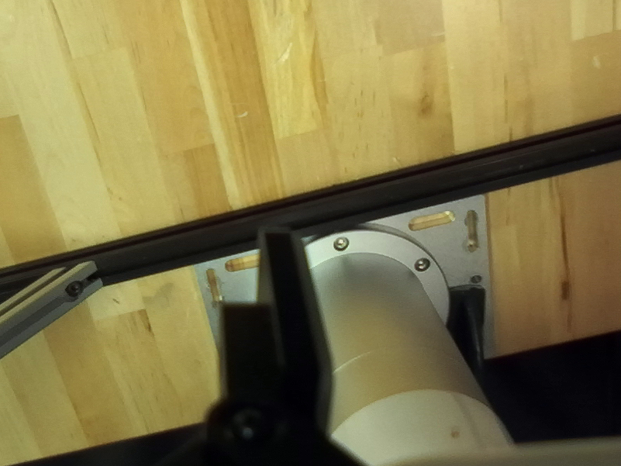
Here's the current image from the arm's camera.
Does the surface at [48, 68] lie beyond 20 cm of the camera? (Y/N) Y.
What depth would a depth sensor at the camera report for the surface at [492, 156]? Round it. 52 cm.
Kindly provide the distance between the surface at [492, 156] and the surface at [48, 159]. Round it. 27 cm.
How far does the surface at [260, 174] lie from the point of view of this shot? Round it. 50 cm.
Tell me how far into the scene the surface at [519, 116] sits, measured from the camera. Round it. 52 cm.
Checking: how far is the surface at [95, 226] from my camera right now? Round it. 50 cm.
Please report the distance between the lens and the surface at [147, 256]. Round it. 50 cm.
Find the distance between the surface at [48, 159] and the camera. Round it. 47 cm.
